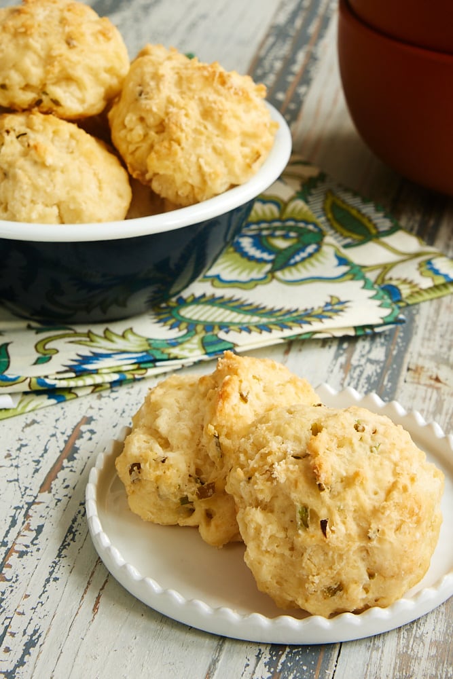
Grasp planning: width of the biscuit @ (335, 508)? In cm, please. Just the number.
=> 7.0
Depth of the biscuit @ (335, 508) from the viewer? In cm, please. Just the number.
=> 38.7
